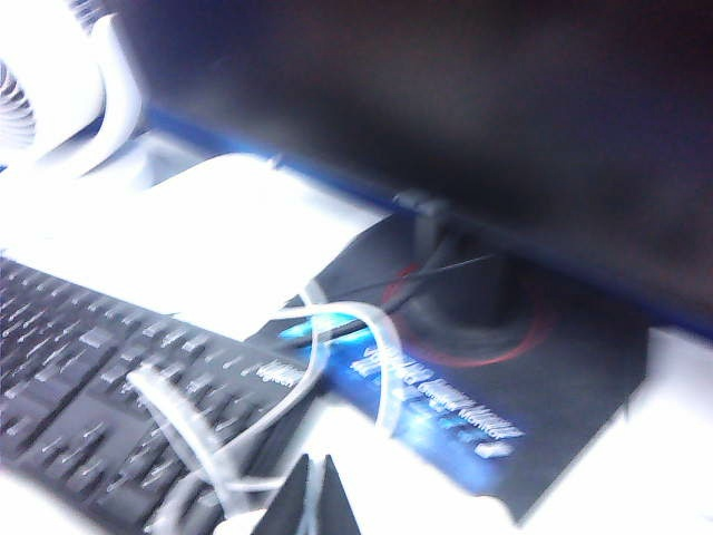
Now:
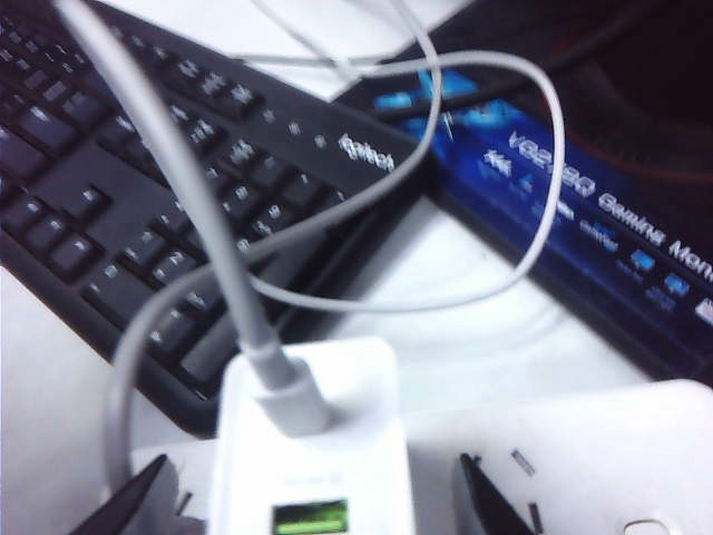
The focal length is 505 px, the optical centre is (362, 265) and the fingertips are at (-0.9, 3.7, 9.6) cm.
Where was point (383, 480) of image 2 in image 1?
out of view
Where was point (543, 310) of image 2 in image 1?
[410, 457]
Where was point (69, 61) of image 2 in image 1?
[60, 335]
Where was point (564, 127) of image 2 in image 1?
[397, 342]
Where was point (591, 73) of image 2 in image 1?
[412, 306]
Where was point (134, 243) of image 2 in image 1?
[125, 466]
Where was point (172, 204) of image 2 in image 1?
[148, 434]
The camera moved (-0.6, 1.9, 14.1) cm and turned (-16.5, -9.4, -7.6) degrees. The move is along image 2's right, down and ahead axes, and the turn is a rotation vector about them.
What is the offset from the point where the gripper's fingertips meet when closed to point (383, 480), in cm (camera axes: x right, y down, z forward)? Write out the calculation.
Same point in image 1: out of view, so can't triangulate
Estimated depth ≈ 8.6 cm
Right of the camera = (x − centre x) × depth / focal length = (383 − 362) × 8.6 / 505 = 0.4 cm
Down from the camera = (y − centre y) × depth / focal length = (480 − 265) × 8.6 / 505 = 3.7 cm
Offset = (right, down, depth) − fingertips = (0.4, 3.7, 8.6) − (-0.9, 3.7, 9.6) = (1.3, 0.0, -1.0) cm
Between the fingers? yes
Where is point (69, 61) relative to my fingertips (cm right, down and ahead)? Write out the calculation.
Same point in image 1: (60, 335)
Lens distortion: small
Without the rotation = (60, 335) rotated by (16.5, 9.4, 7.6) degrees = (164, 156)
Shift in x = 164 − 69 = 95 px
Pixels from centre = 164 − 362 = -198 px
Depth = (focal length × move right − pixels from centre × move ahead) / shift = (505 × (-0.6) − (-198) × 14.1) / 95 = (-303 − (-2791.8)) / 95 = 2488.8 / 95 = 26.2 cm
Right of the camera = (x − centre x) × depth / focal length = (69 − 362) × 26.2 / 505 = -15.2 cm
Down from the camera = (y − centre y) × depth / focal length = (61 − 265) × 26.2 / 505 = -10.6 cm
Offset = (right, down, depth) − fingertips = (-15.2, -10.6, 26.2) − (-0.9, 3.7, 9.6) = (-14.3, -14.3, 16.6) cm
Between the fingers? no
